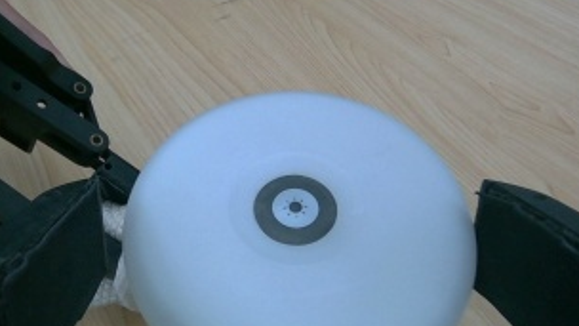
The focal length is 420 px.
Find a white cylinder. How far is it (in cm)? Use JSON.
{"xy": [301, 250], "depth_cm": 8.0}
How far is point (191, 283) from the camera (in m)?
0.076
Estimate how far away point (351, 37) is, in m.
0.335
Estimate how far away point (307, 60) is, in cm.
32.0
